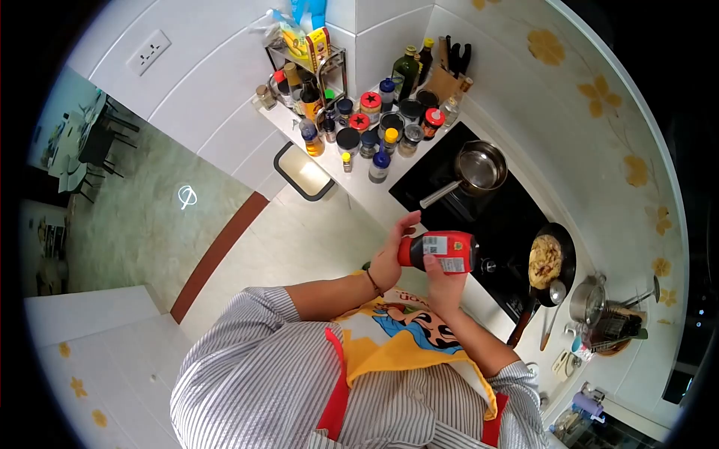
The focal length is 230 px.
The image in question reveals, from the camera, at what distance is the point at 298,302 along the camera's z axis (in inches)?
15.05

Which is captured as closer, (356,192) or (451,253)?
(451,253)

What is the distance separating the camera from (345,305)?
400 mm

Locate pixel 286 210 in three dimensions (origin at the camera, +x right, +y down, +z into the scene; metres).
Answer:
(-0.618, -0.216, 1.556)

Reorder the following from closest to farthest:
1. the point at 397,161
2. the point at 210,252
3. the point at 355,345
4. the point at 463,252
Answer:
1. the point at 355,345
2. the point at 463,252
3. the point at 397,161
4. the point at 210,252

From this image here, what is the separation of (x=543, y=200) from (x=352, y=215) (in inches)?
40.50

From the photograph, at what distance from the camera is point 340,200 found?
1386 millimetres

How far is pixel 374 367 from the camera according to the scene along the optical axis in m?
0.203

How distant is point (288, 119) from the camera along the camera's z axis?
29.87 inches

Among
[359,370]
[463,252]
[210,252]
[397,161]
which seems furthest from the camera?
[210,252]

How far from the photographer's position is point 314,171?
1040 millimetres

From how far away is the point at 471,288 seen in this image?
750 mm

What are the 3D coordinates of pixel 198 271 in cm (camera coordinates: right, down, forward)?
(-151.7, 26.6, 156.5)

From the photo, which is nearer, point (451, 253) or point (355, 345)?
point (355, 345)

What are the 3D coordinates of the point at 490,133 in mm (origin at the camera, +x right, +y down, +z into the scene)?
(470, -429, 774)

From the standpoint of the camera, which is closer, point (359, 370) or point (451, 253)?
point (359, 370)

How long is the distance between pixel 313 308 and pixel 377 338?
0.140 meters

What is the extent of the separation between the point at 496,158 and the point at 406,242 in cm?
52.8

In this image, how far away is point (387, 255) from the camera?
1.304 feet

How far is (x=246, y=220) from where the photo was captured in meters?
1.575

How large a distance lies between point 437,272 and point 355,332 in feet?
0.549

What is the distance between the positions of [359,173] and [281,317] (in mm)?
547

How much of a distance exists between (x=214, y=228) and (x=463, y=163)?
1.795 metres
